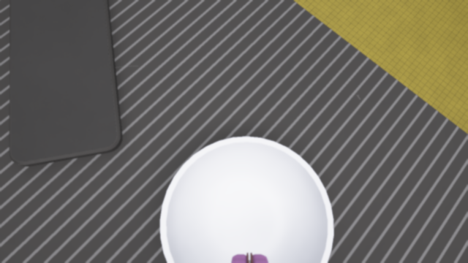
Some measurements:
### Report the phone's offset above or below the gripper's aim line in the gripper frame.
up by 6.4 centimeters

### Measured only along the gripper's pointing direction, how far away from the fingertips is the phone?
9.4 centimeters

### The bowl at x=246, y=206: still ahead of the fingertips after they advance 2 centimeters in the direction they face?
yes

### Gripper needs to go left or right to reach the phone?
left

